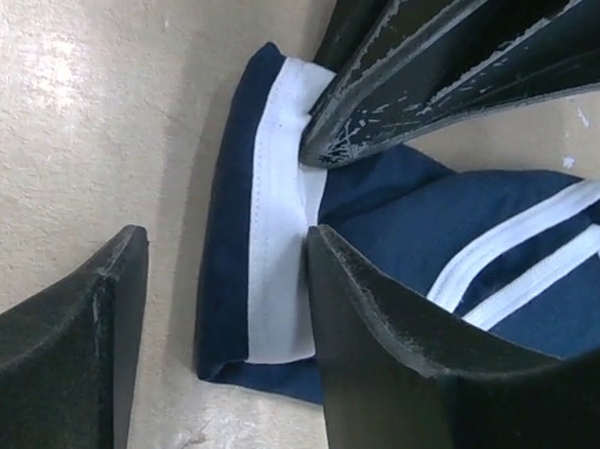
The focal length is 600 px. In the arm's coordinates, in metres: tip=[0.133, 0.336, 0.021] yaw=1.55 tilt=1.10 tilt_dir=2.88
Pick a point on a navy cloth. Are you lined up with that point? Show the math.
Navy cloth: at (410, 208)
Spot straight below the gripper: (217, 238)
Error right in the picture ≈ 0.068 m
Error up in the picture ≈ 0.011 m
Picture right, in the arm's axes = (cos(yaw), sin(yaw)) = (cos(1.55), sin(1.55)) = (0.021, 1.000)
Picture up, in the arm's axes = (-sin(yaw), cos(yaw)) = (-1.000, 0.021)
Move = error right × picture right + error up × picture up = 0.068 × (0.021, 1.000) + 0.011 × (-1.000, 0.021) = (-0.010, 0.068) m
New position = tip + move = (0.133, 0.336) + (-0.010, 0.068) = (0.123, 0.404) m
Distance to move = √((-0.010)² + 0.068²) = 0.069 m
Lined up (within 0.02 m)? 0.069 ≥ 0.02, so no
